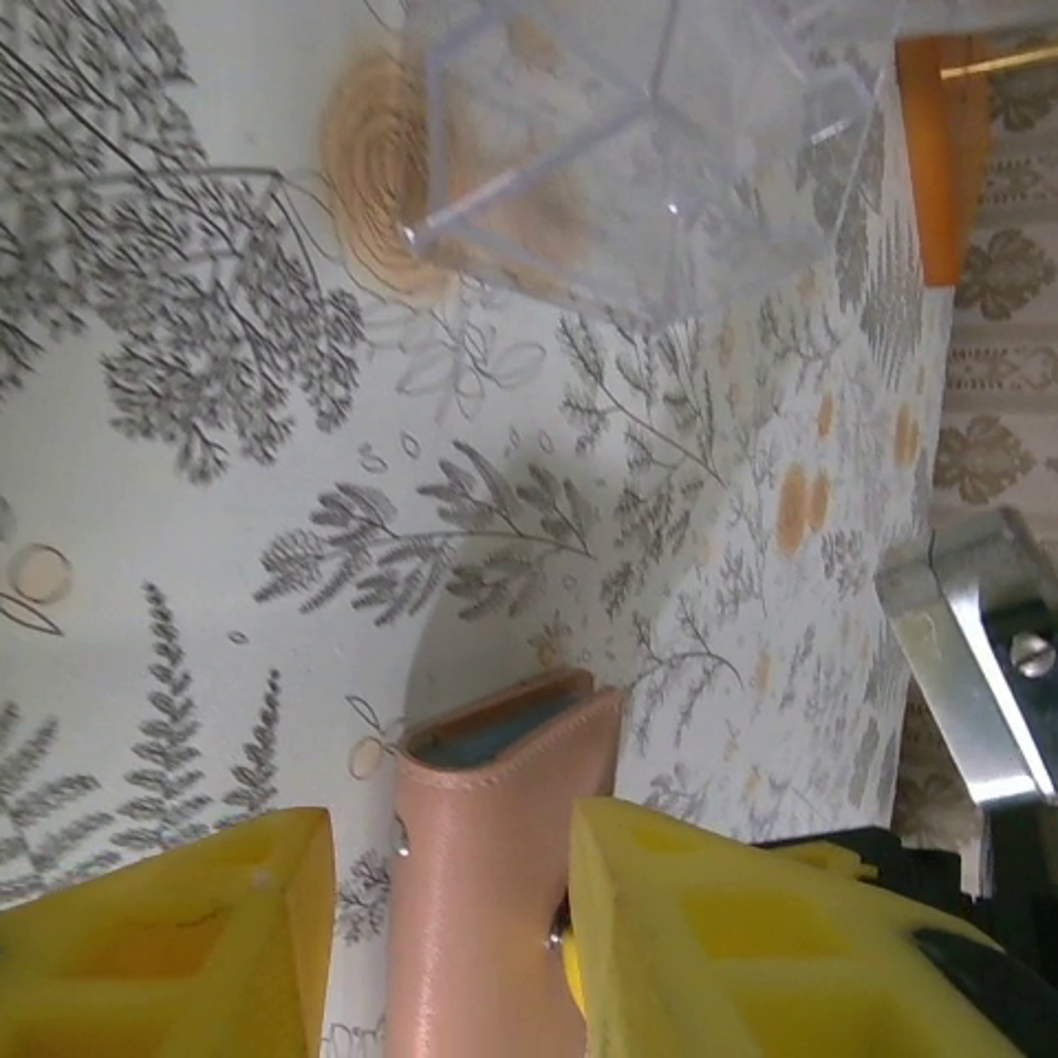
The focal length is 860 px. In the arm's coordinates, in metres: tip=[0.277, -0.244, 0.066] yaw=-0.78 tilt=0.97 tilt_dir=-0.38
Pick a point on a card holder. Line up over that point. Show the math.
Card holder: pixel (486, 882)
Going straight down, the gripper lands at: (170, 745)
Error right in the image ≈ 0.054 m
Error up in the image ≈ -0.041 m
Image right, in the arm's axes = (cos(yaw), sin(yaw)) = (cos(-0.78), sin(-0.78)) = (0.711, -0.703)
Image up, in the arm's axes = (-sin(yaw), cos(yaw)) = (0.703, 0.711)
Move = error right · image right + error up · image up = 0.054 · (0.711, -0.703) + (-0.041) · (0.703, 0.711) = (0.010, -0.067) m
Goal = tip + move = (0.277, -0.244) + (0.010, -0.067) = (0.287, -0.311) m
Distance to move = √(0.010² + (-0.067)²) = 0.068 m
Already lined up (within 0.02 m)? 0.068 ≥ 0.02, so no
